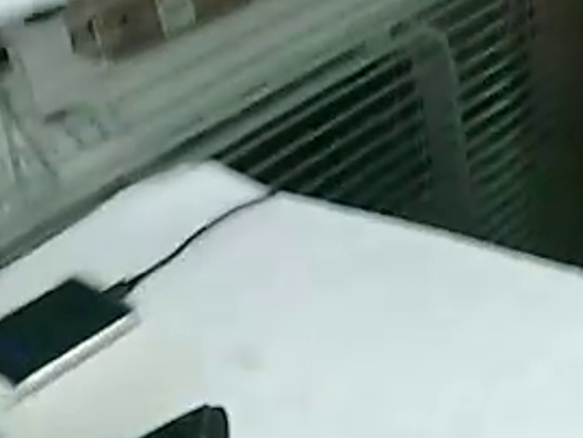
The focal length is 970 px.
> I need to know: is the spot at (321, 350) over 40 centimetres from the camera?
yes
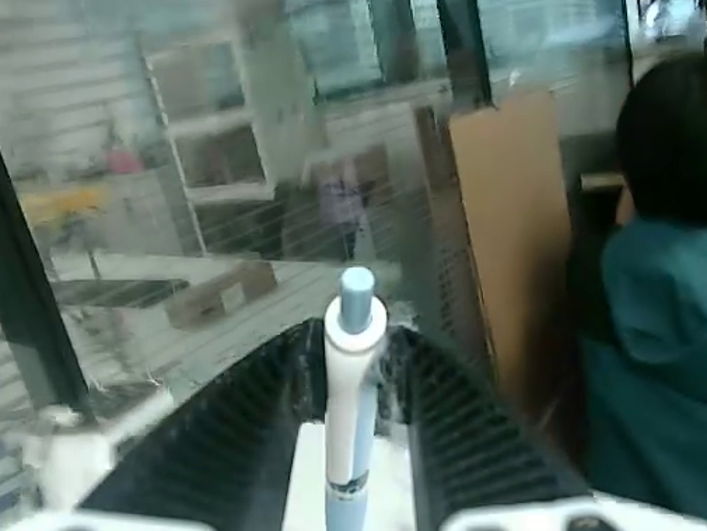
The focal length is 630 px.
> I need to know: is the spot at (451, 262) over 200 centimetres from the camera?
no
